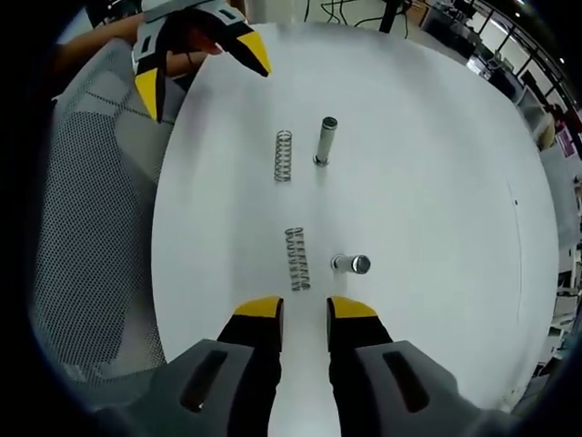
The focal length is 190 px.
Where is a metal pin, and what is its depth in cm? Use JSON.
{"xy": [330, 123], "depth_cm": 12.9}
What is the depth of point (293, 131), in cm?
19.4
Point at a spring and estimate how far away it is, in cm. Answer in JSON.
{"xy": [294, 234], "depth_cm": 16.5}
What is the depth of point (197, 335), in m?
0.140
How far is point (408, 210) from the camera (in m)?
0.173
